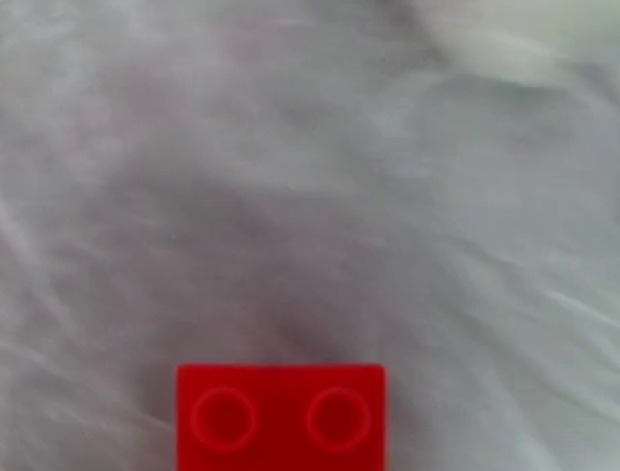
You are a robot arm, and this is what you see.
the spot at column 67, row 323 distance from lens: 4 in
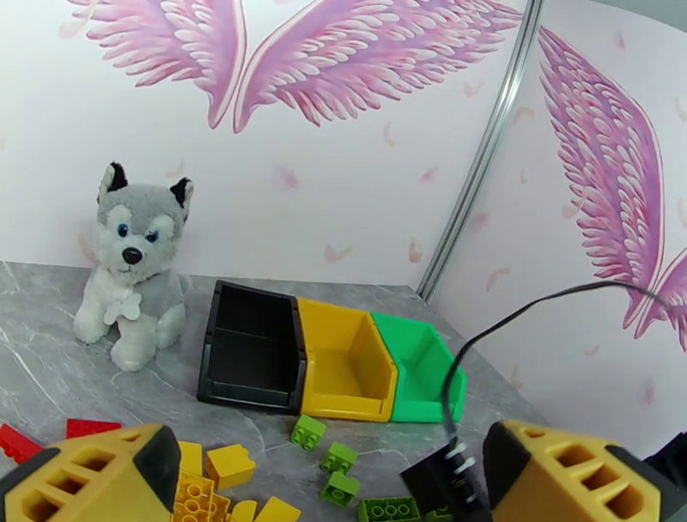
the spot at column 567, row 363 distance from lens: 24 in
